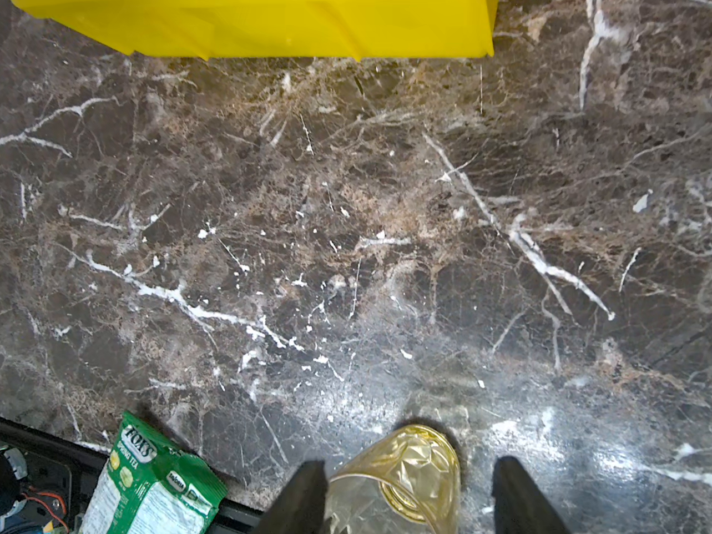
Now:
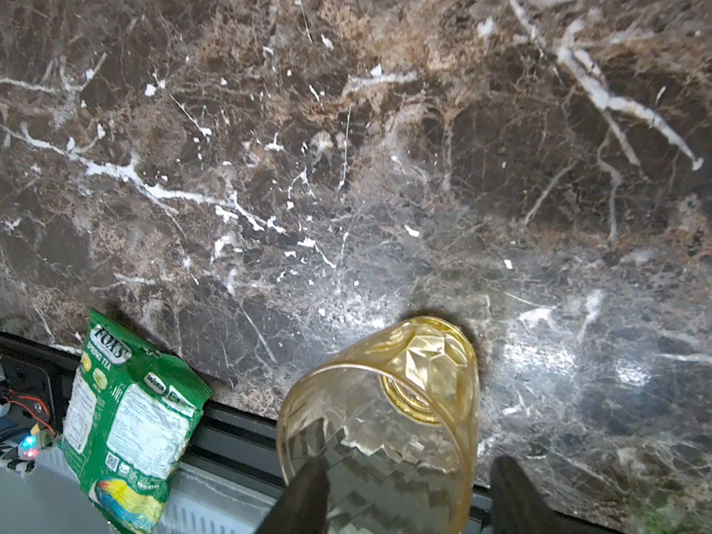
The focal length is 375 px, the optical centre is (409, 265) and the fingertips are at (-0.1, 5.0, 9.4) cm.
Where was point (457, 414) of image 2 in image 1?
[439, 512]
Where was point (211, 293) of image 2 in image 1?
[235, 399]
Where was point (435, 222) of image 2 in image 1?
[424, 348]
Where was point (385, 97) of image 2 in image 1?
[387, 253]
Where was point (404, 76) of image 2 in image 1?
[401, 240]
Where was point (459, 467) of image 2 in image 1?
out of view
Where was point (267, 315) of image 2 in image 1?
[283, 420]
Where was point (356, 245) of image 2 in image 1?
[361, 363]
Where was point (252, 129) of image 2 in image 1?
[282, 269]
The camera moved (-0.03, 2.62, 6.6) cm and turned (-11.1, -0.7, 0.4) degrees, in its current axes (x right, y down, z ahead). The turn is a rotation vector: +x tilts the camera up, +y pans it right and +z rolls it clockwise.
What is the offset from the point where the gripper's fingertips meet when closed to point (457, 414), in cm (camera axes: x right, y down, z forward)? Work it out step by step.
Same point in image 1: (439, 512)
Lens distortion: small, but non-square pixels can throw off triangulation
Depth by eye ≈ 14.0 cm
Right of the camera ≈ 1.8 cm
Down from the camera ≈ 5.2 cm
From the fingertips = (right, down, depth) − fingertips = (1.8, 5.2, 14.0) − (-0.1, 5.0, 9.4) = (1.9, 0.2, 4.6) cm
Between the fingers? no
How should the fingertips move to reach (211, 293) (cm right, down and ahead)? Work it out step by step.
Same point in image 1: (235, 399)
Lens distortion: small
Without the rotation = (235, 399) rotated by (11.1, 0.7, -0.4) degrees = (249, 322)
Disparity in x = 249 − 211 = 38 px
Pixels from centre = 249 − 409 = -160 px
Depth = (focal length × move right − pixels from centre × move ahead) ÷ disparity = (375 × (-0.03) − (-160) × 6.6) ÷ 38 = (-11.25 − (-1056)) ÷ 38 = 1044.75 ÷ 38 = 27.5 cm
Right of the camera ≈ -14.5 cm
Down from the camera ≈ 1.9 cm
From the fingertips = (right, down, depth) − fingertips = (-14.5, 1.9, 27.5) − (-0.1, 5.0, 9.4) = (-14.4, -3.1, 18.1) cm
Between the fingers? no
